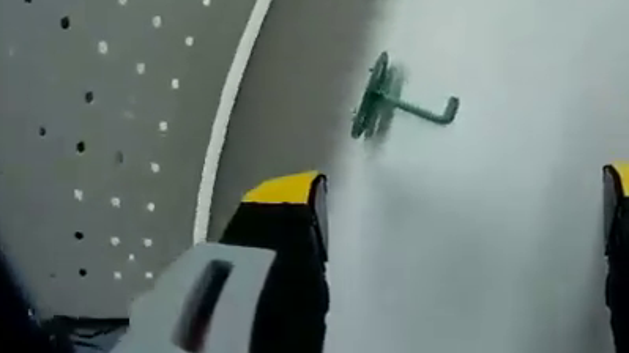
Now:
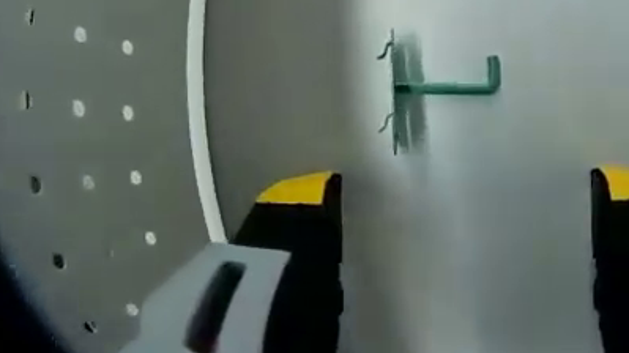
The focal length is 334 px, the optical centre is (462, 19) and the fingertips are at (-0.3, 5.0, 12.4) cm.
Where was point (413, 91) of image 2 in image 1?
[387, 102]
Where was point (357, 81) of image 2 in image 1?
[353, 82]
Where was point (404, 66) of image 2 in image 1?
[390, 84]
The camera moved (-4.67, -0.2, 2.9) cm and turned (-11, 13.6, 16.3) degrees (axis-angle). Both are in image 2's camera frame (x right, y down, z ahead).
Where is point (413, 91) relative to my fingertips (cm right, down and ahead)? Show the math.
Same point in image 1: (387, 102)
Lens distortion: small
Corrected for the turn = (387, 102) rotated by (11, -13.6, -16.3) degrees = (322, 70)
Disparity in x = 322 − 413 = -91 px
Pixels from centre = 322 − 462 = -140 px
Depth = (focal length × move right − pixels from centre × move ahead) / disparity = (334 × (-4.67) − (-140) × 2.9) / (-91) = (-1559.78 − (-406)) / (-91) = -1153.78 / (-91) = 12.7 cm
Right of the camera = (x − centre x) × depth / focal length = (413 − 462) × 12.7 / 334 = -1.9 cm
Down from the camera = (y − centre y) × depth / focal length = (91 − 19) × 12.7 / 334 = 2.7 cm
Offset = (right, down, depth) − fingertips = (-1.9, 2.7, 12.7) − (-0.3, 5.0, 12.4) = (-1.6, -2.3, 0.3) cm
If I closed now, would that point be between the fingertips? no
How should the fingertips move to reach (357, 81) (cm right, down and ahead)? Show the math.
Same point in image 1: (353, 82)
Lens distortion: small
Corrected for the turn = (353, 82) rotated by (11, -13.6, -16.3) degrees = (277, 63)
Disparity in x = 277 − 357 = -80 px
Pixels from centre = 277 − 462 = -185 px
Depth = (focal length × move right − pixels from centre × move ahead) / disparity = (334 × (-4.67) − (-185) × 2.9) / (-80) = (-1559.78 − (-536.5)) / (-80) = -1023.28 / (-80) = 12.8 cm
Right of the camera ≈ -4.2 cm
Down from the camera ≈ 2.5 cm
Offset = (right, down, depth) − fingertips = (-4.2, 2.5, 12.8) − (-0.3, 5.0, 12.4) = (-3.9, -2.5, 0.4) cm
If I closed now, would that point be between the fingertips? no
